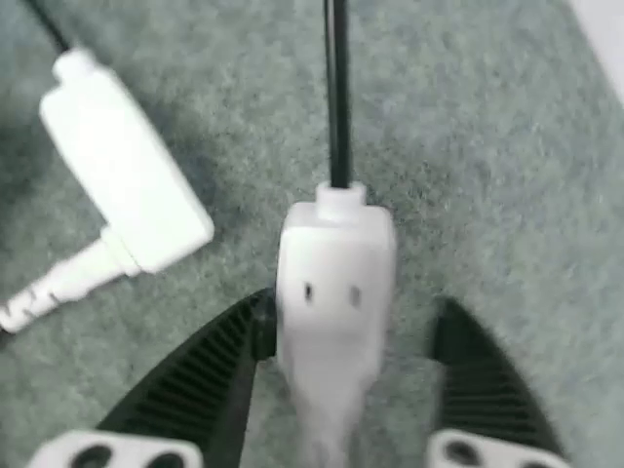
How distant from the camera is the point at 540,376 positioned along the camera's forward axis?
0.676 feet

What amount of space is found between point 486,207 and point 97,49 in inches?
6.13

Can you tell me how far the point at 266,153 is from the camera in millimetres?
150

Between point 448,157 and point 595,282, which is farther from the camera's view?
point 595,282

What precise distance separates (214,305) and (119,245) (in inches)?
1.67

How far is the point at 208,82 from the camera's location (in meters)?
0.14

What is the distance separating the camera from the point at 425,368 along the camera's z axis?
0.588ft

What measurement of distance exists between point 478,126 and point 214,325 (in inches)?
5.55

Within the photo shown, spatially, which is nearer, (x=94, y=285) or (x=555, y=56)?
(x=94, y=285)

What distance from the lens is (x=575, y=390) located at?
21.6 cm

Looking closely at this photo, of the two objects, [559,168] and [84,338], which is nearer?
[84,338]

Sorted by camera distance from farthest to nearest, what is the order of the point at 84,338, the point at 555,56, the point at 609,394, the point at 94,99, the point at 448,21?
the point at 609,394 → the point at 555,56 → the point at 448,21 → the point at 84,338 → the point at 94,99

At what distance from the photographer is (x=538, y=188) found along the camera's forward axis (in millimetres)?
203

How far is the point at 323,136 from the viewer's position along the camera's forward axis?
0.16 meters

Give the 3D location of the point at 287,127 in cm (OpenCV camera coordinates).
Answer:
(-1.2, -3.7, 15.3)

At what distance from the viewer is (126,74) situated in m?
0.13

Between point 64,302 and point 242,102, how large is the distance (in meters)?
0.08

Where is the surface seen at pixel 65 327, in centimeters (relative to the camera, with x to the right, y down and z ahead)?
(-7.3, 2.7, 12.7)

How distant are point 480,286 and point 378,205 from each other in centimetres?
6.1

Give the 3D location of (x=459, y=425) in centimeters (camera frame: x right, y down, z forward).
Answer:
(2.5, 3.4, 8.0)

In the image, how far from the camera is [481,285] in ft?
0.62

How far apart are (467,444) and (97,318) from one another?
0.11 metres

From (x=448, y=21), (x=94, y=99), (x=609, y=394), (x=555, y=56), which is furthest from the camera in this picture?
(x=609, y=394)
